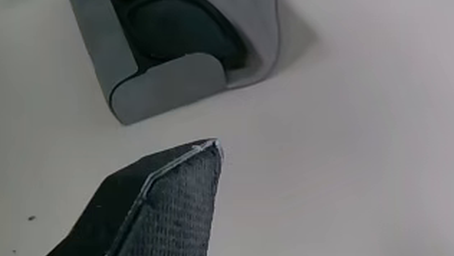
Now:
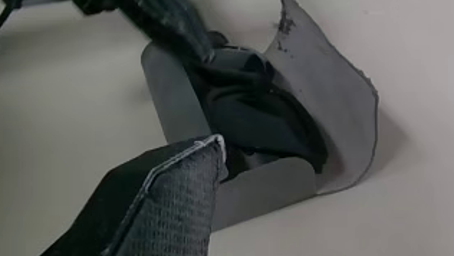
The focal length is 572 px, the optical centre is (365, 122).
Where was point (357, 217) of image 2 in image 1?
[263, 107]
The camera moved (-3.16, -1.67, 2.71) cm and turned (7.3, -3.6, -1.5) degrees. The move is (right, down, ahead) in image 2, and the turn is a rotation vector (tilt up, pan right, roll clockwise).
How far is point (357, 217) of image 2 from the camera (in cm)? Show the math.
Match in image 1: (263, 107)
Lens distortion: small
Corrected for the turn = (263, 107) rotated by (-7.3, 3.6, 1.5) degrees = (299, 178)
Shift in x = 299 − 357 = -58 px
Pixels from centre = 299 − 365 = -66 px
Depth = (focal length × move right − pixels from centre × move ahead) / shift = (572 × (-3.16) − (-66) × 2.71) / (-58) = (-1807.52 − (-178.86)) / (-58) = -1628.66 / (-58) = 28.1 cm
